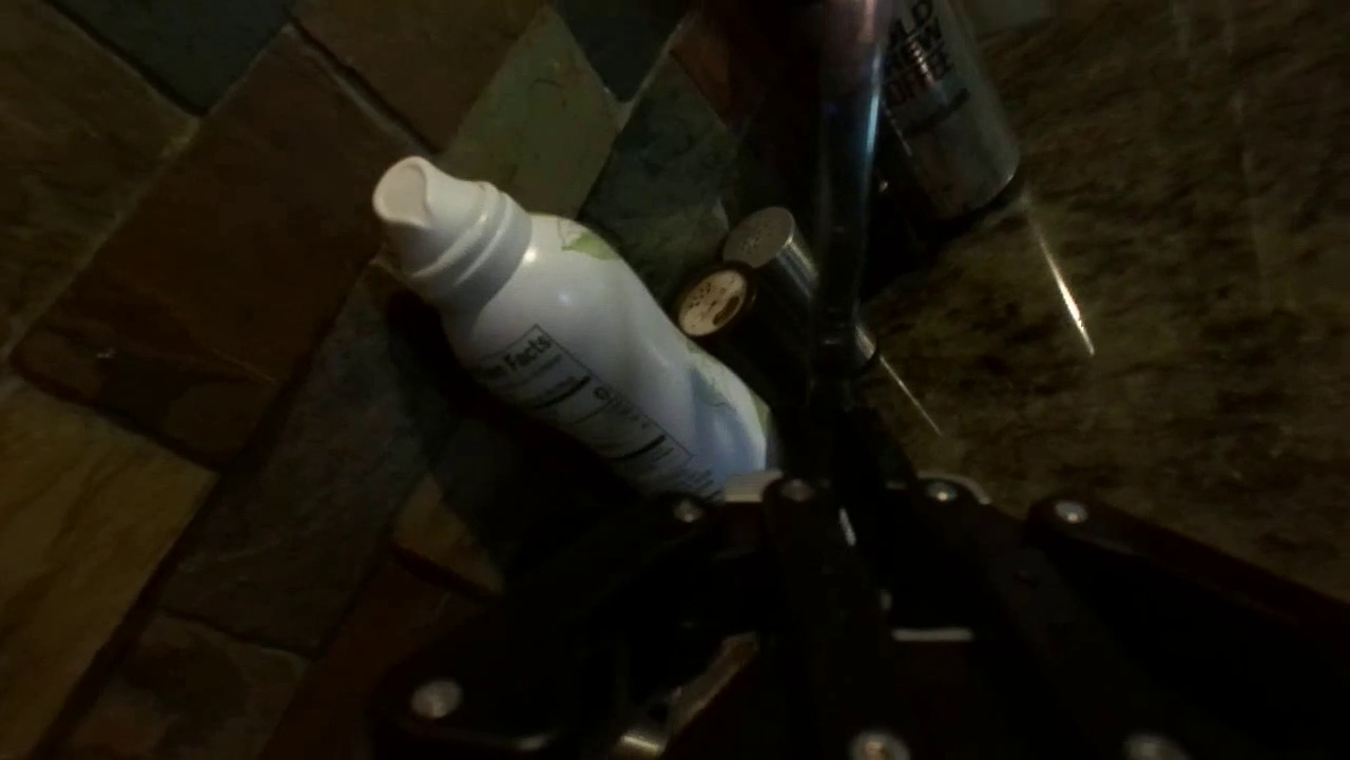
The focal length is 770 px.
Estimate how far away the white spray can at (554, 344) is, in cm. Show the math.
Real span ≈ 5.0 cm
Endpoints: (501, 397), (631, 268)
Span in pixels = √((631 − 501)² + (397 − 268)²) = 183 px
Distance = focal length × real span ÷ span in pixels = 770 × 5.0 ÷ 183 = 21.0 cm
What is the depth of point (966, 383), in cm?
30.9
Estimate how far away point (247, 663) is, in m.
0.20
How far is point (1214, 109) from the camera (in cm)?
31.0
